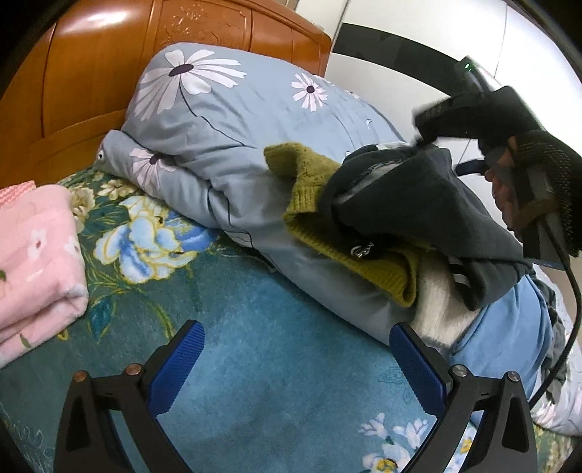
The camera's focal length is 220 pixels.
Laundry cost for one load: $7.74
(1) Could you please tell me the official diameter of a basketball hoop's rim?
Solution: 18 inches (about 46 cm).
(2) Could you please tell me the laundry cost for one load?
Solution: It is $7.74.
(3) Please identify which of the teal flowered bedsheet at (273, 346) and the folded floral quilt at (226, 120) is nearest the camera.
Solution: the teal flowered bedsheet
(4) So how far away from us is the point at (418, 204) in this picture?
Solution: 16 cm
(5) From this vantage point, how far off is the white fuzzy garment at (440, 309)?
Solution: 20 cm
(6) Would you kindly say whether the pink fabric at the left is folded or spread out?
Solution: The pink fabric is folded.
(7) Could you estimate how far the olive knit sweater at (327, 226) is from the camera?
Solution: 21 cm
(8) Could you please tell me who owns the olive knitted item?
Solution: Sorry, the photo can't show that.
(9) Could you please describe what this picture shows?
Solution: A bed with a teal floral sheet holds a heap of bedding and clothes beside a wooden headboard, while a hand at the right holds a dark gripper device over the pile.
